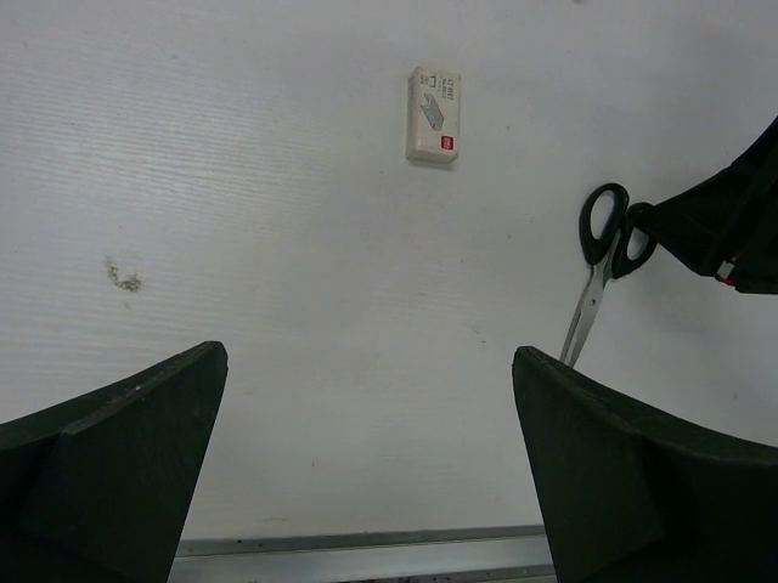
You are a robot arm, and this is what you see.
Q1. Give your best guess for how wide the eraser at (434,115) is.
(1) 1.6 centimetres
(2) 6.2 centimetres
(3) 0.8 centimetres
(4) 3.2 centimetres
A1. (4) 3.2 centimetres

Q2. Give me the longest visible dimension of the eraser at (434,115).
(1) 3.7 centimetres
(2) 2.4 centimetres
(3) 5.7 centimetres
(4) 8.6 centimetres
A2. (3) 5.7 centimetres

